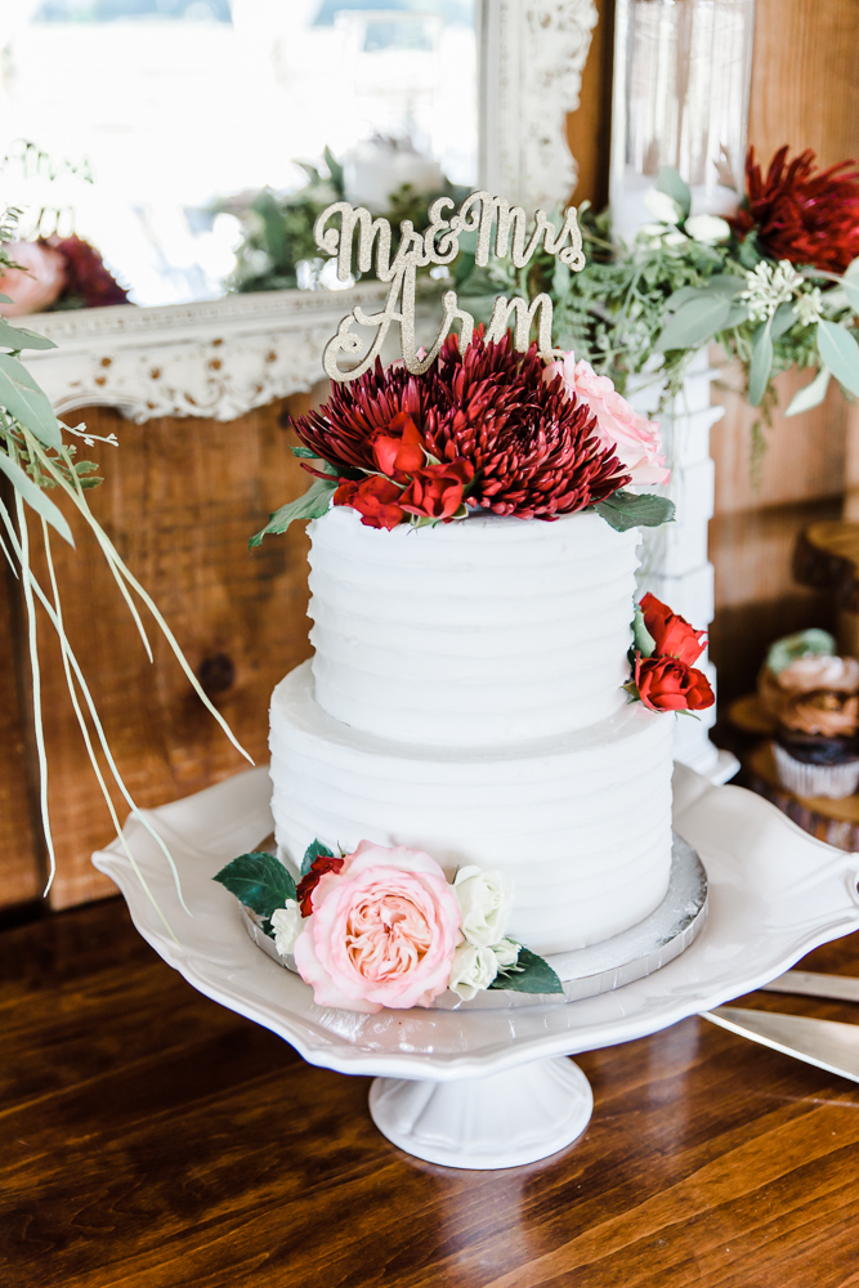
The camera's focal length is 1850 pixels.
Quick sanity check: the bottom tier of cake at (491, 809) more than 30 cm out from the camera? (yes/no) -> Yes
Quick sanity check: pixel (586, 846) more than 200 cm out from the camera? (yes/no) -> No
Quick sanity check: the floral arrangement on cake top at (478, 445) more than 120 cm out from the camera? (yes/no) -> No
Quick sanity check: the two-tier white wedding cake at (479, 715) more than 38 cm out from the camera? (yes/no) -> Yes
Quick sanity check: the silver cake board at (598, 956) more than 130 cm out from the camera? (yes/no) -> No
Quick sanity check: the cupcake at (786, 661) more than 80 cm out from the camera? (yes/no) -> Yes
